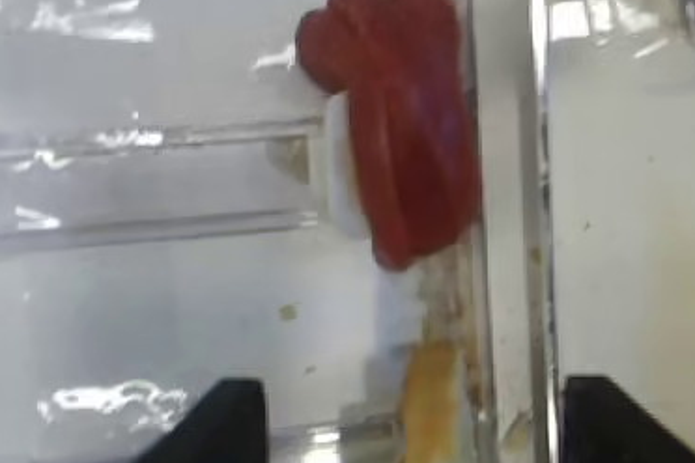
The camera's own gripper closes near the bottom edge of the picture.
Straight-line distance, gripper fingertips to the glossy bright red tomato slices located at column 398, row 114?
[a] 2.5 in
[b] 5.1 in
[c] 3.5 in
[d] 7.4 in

[b]

